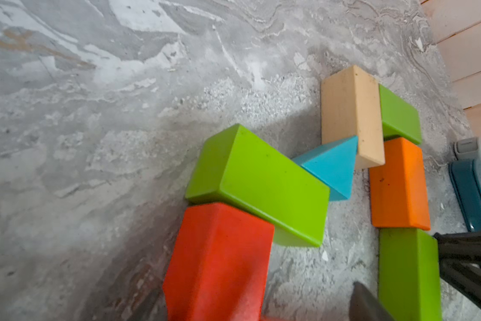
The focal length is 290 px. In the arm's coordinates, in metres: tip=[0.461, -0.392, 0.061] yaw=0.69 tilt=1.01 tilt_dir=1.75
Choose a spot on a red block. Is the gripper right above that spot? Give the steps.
Red block: at (220, 280)
Going straight down, the gripper lands at: (245, 294)
Error right in the image ≈ -0.011 m
Error up in the image ≈ 0.004 m
Image right, in the arm's axes = (cos(yaw), sin(yaw)) = (cos(0.69), sin(0.69)) = (0.771, 0.637)
Image up, in the arm's axes = (-sin(yaw), cos(yaw)) = (-0.637, 0.771)
Move = error right · image right + error up · image up = -0.011 · (0.771, 0.637) + 0.004 · (-0.637, 0.771) = (-0.011, -0.004) m
Target = tip + move = (0.461, -0.392) + (-0.011, -0.004) = (0.450, -0.396) m
Length of the move = √((-0.011)² + (-0.004)²) = 0.012 m
Lined up (within 0.02 m)? 0.012 < 0.02, so yes
